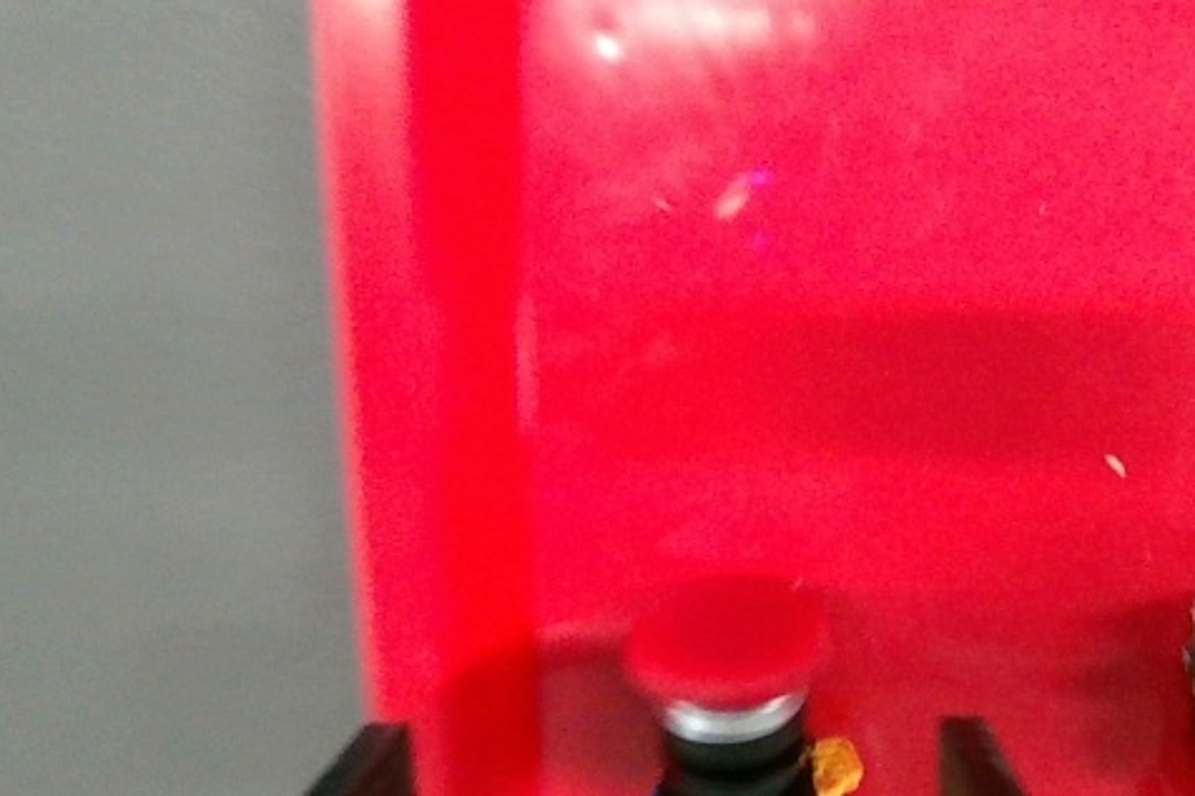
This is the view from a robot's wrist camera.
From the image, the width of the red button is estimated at 0.04 metres.
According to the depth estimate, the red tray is 0.18 metres from the camera.
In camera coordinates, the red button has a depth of 0.19 metres.
